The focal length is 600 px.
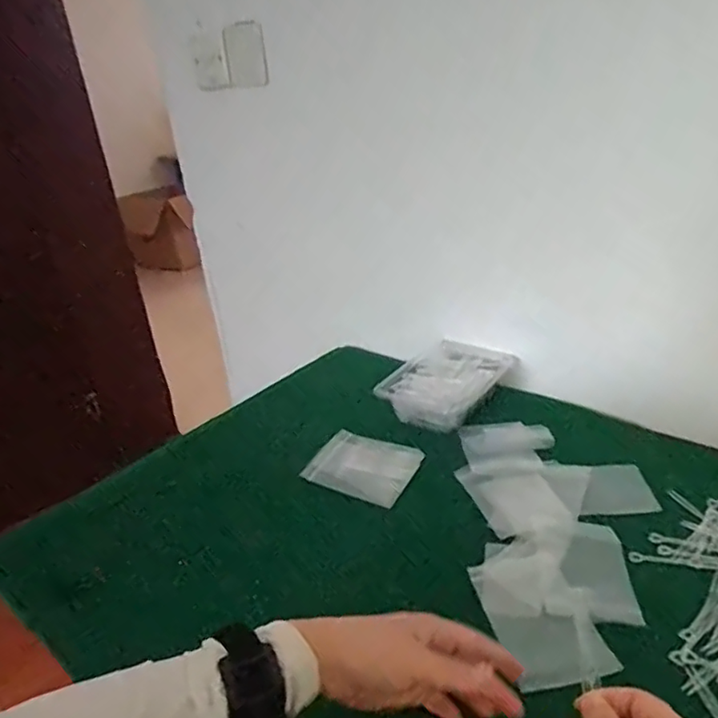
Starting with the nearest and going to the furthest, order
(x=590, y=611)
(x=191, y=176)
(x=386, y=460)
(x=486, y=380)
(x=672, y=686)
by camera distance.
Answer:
(x=672, y=686) < (x=590, y=611) < (x=386, y=460) < (x=486, y=380) < (x=191, y=176)

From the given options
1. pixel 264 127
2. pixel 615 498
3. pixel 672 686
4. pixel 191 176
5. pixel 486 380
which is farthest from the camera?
pixel 191 176

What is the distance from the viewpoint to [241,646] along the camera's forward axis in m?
0.387

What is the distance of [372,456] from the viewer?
2.395 ft

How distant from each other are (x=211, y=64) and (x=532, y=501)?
785 mm

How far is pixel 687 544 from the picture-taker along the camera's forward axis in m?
0.558

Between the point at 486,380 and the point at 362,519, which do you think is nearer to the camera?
the point at 362,519

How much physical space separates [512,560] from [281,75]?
0.793 metres

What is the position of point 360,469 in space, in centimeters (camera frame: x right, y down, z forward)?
(0.1, 13.0, 69.9)

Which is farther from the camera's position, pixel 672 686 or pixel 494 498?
pixel 494 498

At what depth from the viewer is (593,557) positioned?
1.817 feet

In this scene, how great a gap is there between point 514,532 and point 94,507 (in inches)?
17.01

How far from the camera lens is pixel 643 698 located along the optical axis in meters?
0.374

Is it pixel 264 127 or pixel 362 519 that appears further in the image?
pixel 264 127

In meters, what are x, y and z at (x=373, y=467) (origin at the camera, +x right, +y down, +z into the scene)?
(0.016, 0.127, 0.699)

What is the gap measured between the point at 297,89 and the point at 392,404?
562 mm

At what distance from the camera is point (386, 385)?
0.795m

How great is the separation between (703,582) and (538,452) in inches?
8.59

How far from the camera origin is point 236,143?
1.049 meters

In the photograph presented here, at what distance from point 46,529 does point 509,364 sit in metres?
0.572

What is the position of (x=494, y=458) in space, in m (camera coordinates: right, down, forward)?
(0.156, 0.115, 0.692)

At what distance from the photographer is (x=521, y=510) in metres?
0.610

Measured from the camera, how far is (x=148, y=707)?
1.103 ft
